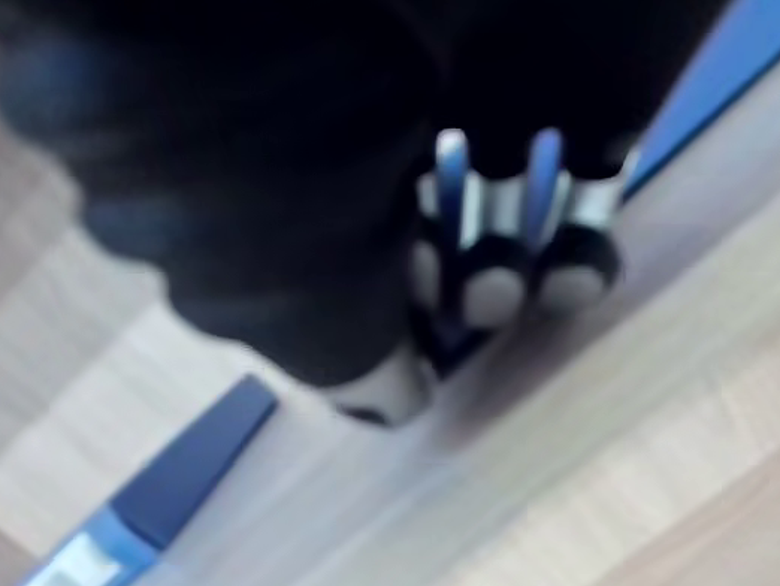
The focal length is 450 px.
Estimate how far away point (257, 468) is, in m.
0.25
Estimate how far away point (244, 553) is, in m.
0.16
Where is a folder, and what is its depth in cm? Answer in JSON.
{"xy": [178, 465], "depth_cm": 25.4}
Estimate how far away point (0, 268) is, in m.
0.39
